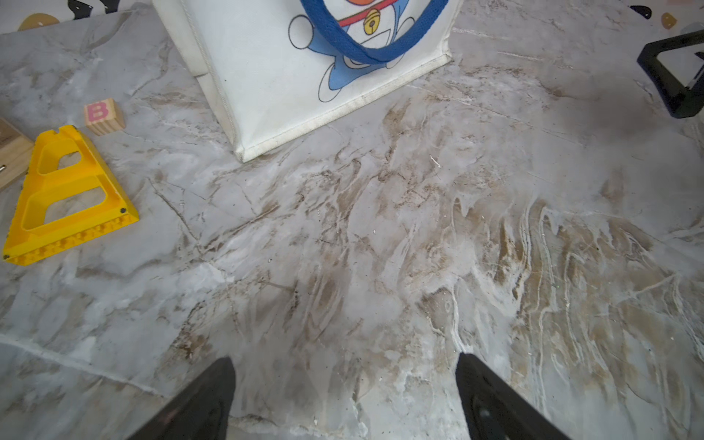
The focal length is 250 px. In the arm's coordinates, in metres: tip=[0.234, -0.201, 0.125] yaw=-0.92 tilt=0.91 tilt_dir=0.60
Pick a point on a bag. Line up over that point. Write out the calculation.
Bag: pixel (285, 76)
Going straight down, the gripper lands at: (338, 360)
Gap right in the picture ~ -0.055 m
Gap up in the picture ~ 0.225 m
Picture right, in the arm's axes = (cos(yaw), sin(yaw)) = (cos(-0.92), sin(-0.92)) = (0.606, -0.796)
Picture up, in the arm's axes = (-sin(yaw), cos(yaw)) = (0.796, 0.606)
Move = gap right * picture right + gap up * picture up = -0.055 * (0.606, -0.796) + 0.225 * (0.796, 0.606) = (0.146, 0.180) m
New position = tip + move = (0.234, -0.201) + (0.146, 0.180) = (0.380, -0.021) m
Length of the move = sqrt(0.146**2 + 0.180**2) = 0.232 m
Already lined up (within 0.02 m)? 0.232 >= 0.02, so no
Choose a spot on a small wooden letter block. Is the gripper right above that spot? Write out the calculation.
Small wooden letter block: pixel (104, 116)
Going straight down, the gripper lands at: (338, 360)
Gap right in the picture ~ -0.253 m
Gap up in the picture ~ 0.220 m
Picture right, in the arm's axes = (cos(yaw), sin(yaw)) = (cos(-0.92), sin(-0.92)) = (0.606, -0.796)
Picture up, in the arm's axes = (-sin(yaw), cos(yaw)) = (0.796, 0.606)
Move = gap right * picture right + gap up * picture up = -0.253 * (0.606, -0.796) + 0.220 * (0.796, 0.606) = (0.022, 0.335) m
New position = tip + move = (0.234, -0.201) + (0.022, 0.335) = (0.256, 0.134) m
Length of the move = sqrt(0.022**2 + 0.335**2) = 0.336 m
Lined up (within 0.02 m)? 0.336 >= 0.02, so no
